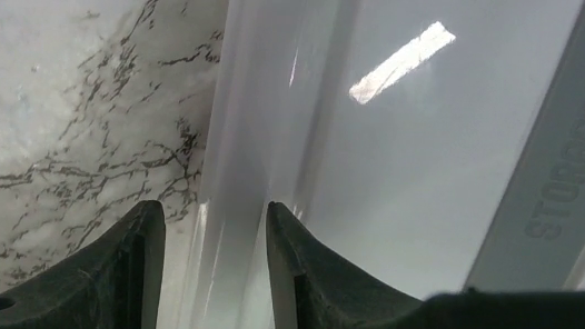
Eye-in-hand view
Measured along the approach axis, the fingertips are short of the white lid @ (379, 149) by 1.6 cm.
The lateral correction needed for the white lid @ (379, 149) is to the right.
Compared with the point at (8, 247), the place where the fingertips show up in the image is higher.
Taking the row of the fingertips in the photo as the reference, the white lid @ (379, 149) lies above it.
